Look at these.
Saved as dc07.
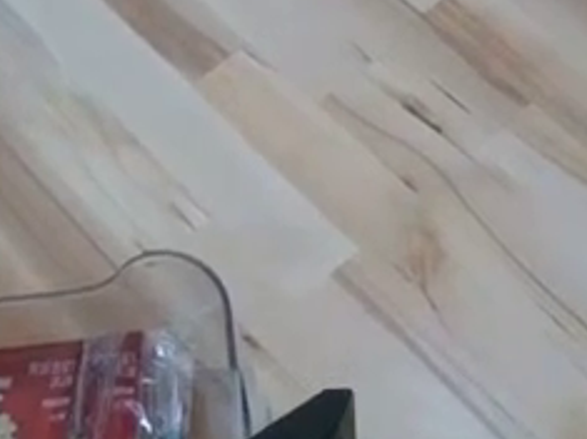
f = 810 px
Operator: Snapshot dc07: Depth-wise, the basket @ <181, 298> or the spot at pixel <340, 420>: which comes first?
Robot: Closer: the spot at pixel <340, 420>
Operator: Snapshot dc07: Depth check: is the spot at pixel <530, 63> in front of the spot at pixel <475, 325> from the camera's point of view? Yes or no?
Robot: No
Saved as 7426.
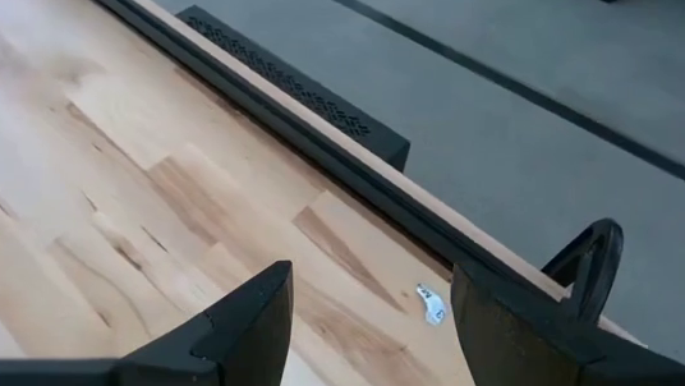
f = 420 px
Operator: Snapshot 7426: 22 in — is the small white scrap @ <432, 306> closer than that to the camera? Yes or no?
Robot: Yes
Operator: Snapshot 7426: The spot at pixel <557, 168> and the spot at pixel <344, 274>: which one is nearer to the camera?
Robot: The spot at pixel <344, 274> sits closer.
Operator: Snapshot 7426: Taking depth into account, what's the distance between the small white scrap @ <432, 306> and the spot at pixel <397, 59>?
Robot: 61.1 in
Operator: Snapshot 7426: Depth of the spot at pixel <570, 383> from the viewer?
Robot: 2.4 in from the camera.
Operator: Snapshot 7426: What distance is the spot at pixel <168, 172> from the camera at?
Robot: It's about 13.0 in away.
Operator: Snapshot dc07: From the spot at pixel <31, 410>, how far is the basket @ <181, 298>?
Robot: Roughly 3.8 in.
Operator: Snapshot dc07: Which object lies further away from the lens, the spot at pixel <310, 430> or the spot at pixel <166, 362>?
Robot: The spot at pixel <166, 362> is the farther one.
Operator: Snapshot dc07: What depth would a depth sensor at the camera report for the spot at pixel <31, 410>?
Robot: About 14.3 in.
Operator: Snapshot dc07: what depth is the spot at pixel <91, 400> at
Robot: The camera is 14.2 in from the spot at pixel <91, 400>.
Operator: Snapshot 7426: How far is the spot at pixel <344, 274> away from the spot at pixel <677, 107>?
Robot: It's about 72.3 in.
